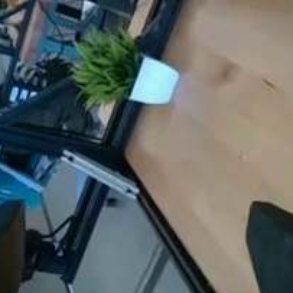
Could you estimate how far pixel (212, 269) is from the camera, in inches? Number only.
22.1

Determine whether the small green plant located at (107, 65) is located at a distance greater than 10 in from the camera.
yes

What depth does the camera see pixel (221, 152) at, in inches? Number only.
23.4

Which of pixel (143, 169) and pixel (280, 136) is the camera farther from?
pixel (143, 169)

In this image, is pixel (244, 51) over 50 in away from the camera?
no

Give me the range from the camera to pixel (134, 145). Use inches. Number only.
32.4

